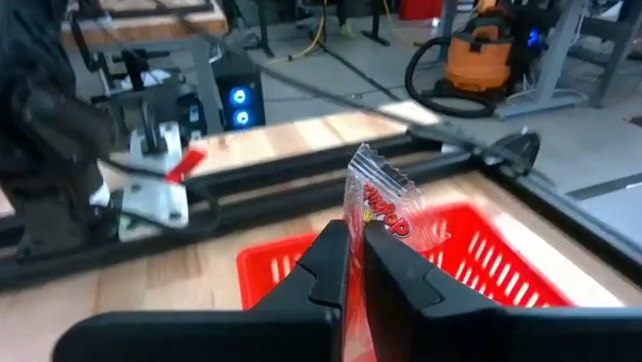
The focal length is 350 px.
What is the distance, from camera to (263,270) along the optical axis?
0.652 ft

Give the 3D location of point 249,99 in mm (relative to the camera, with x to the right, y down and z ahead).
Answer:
(-359, -410, 1782)

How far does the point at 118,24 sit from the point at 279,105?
1448 mm

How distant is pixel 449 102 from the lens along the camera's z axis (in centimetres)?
256.7

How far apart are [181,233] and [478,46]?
262.3 cm

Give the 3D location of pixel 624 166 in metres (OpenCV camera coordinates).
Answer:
(1.619, -0.075, 1.834)

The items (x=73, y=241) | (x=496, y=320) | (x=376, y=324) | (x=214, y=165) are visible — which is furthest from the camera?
(x=214, y=165)

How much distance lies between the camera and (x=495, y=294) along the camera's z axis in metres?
0.21

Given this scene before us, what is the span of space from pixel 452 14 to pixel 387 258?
356.7 cm

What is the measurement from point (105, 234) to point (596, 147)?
2.49 meters

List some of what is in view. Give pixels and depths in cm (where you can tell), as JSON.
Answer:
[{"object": "red bin", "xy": [476, 259], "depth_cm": 22.1}, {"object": "red wrapped sweet", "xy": [378, 208]}]

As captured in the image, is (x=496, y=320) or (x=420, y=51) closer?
(x=496, y=320)

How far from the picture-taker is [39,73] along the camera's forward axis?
8.10 inches

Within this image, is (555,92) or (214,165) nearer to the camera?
(214,165)

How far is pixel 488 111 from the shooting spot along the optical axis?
2395 millimetres

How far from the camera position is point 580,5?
2065 mm

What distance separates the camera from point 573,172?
1.80 meters

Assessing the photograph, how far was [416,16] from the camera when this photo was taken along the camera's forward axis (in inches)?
159.98
